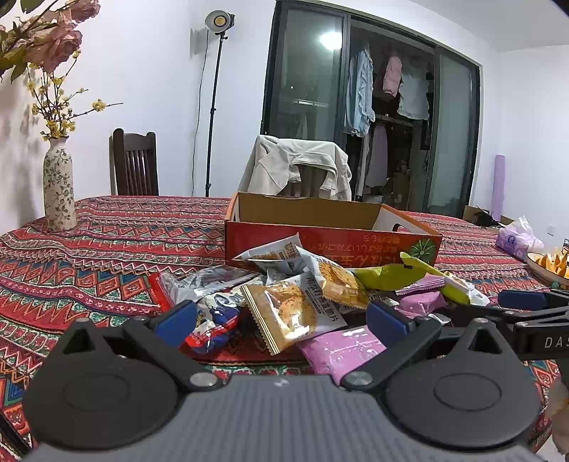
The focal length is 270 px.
Q1. Distance from the floral vase at column 59, row 188 to the cracker packet at column 292, row 313? Use a full sentence.
A1. The cracker packet at column 292, row 313 and the floral vase at column 59, row 188 sit about 0.503 metres from each other.

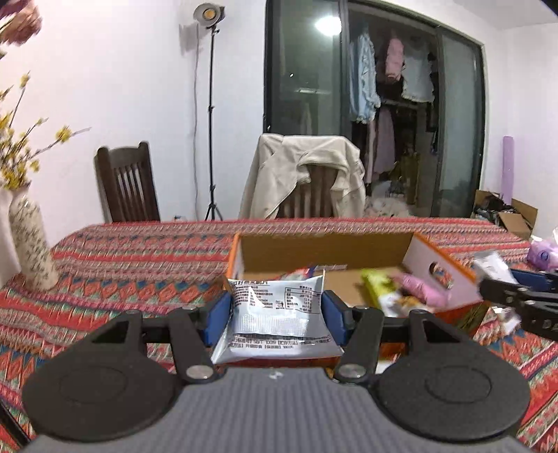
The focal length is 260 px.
Q2. Distance from the wide silver foil snack packet at column 277, row 310 to the lime-green packet at column 378, row 289? Use a full sentence.
A2. The lime-green packet at column 378, row 289 and the wide silver foil snack packet at column 277, row 310 sit about 0.257 metres from each other.

